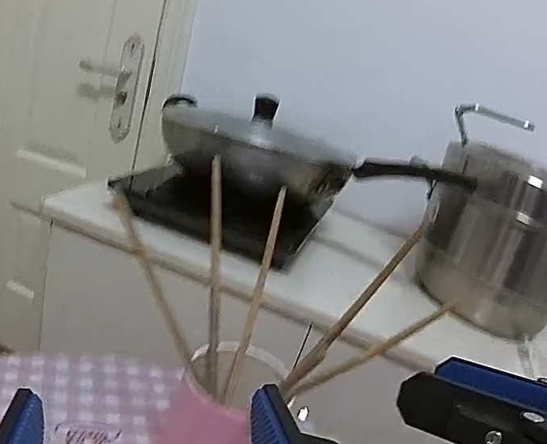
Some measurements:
The surface at (75, 178) vs the surface at (113, 326), which is nearer the lens? Reply in plain English.
Between the surface at (75, 178) and the surface at (113, 326), the one that comes first in depth is the surface at (113, 326).

What's the depth to the surface at (196, 331)? Give it in meters. Reply in plain English.
From the lens, the surface at (196, 331) is about 0.608 m away.

distance from camera to the surface at (81, 41)? Give it in meters. Reply in plain English.
In camera coordinates, the surface at (81, 41) has a depth of 1.096 m.

Measure the straight-line distance from the surface at (289, 237) to the surface at (196, 331). Give it in meters. Reply in plain English.
The estimated distance from the surface at (196, 331) to the surface at (289, 237) is 0.172 m.

i need the depth for the surface at (247, 103)
Give it in meters. Reply in plain English.
The surface at (247, 103) appears at a camera distance of 1.037 m.

I'd like the distance from the camera to the surface at (289, 237). Give it in meters. Reply in plain English.
The depth at the surface at (289, 237) is 0.655 m.

Tell me how far into the scene the surface at (486, 239) sits, measured from the camera. Give it in meters. Reply in plain English.
The z-distance from the camera to the surface at (486, 239) is 0.648 m.

What's the length of the vector from the surface at (247, 103) to the surface at (81, 41)? Give it in meters. Reply in plain English.
The vector from the surface at (247, 103) to the surface at (81, 41) has a length of 0.450 m.

